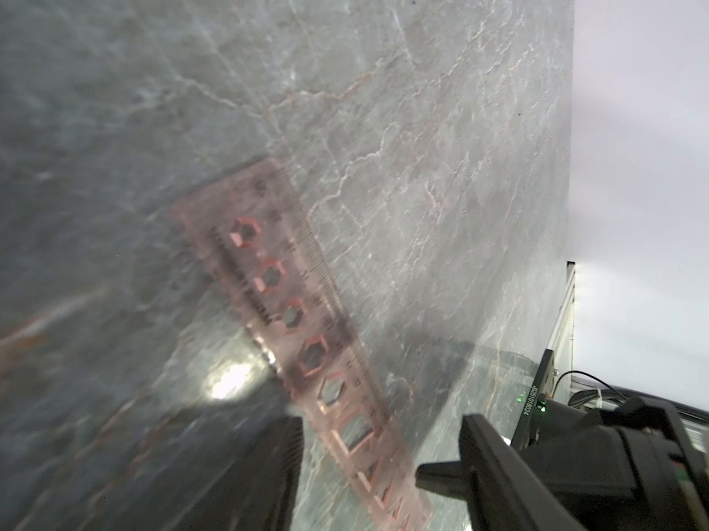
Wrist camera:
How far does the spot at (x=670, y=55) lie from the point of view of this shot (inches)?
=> 12.5 inches
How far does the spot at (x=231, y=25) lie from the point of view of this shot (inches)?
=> 2.9 inches
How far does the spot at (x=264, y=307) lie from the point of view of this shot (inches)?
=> 3.5 inches
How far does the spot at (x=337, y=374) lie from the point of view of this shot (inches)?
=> 4.4 inches
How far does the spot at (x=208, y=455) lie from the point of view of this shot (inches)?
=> 3.2 inches
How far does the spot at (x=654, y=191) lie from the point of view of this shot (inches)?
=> 15.5 inches
